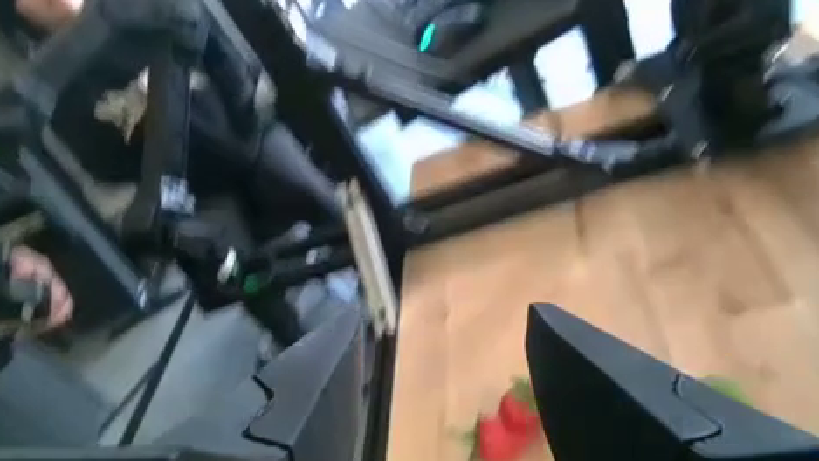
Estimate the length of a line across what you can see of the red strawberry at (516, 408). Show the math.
Physical size: about 3.2 cm
Edges: (512, 386), (522, 432)
Apparent size = sqrt((522 - 512)^2 + (432 - 386)^2) = 47 px
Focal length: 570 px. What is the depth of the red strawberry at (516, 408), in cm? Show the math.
Depth = focal length * physical size / apparent size = 570 * 3.2 / 47 = 38.8 cm
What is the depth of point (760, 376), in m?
0.362
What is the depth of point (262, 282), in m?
0.693
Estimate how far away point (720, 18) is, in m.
0.438
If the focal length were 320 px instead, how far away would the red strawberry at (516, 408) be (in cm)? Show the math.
Depth = focal length * physical size / apparent size = 320 * 3.2 / 47 = 21.8 cm
